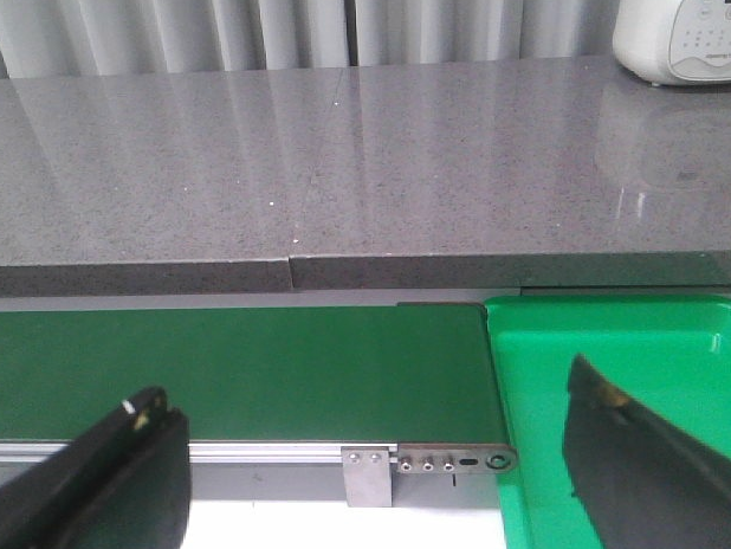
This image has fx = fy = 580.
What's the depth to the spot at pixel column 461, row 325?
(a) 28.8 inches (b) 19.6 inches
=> (b)
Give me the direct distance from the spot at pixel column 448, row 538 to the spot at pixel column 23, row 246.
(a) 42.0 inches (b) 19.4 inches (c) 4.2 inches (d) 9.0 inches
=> (b)
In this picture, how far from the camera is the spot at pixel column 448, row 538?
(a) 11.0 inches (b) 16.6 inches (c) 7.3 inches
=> (b)
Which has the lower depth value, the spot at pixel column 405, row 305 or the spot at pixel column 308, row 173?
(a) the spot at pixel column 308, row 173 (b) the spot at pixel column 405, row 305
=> (b)
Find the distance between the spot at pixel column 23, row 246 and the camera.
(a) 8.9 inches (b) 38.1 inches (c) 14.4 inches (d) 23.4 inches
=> (d)
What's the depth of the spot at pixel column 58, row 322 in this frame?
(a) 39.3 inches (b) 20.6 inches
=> (b)
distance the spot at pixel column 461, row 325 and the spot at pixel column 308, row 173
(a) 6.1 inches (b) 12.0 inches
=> (b)
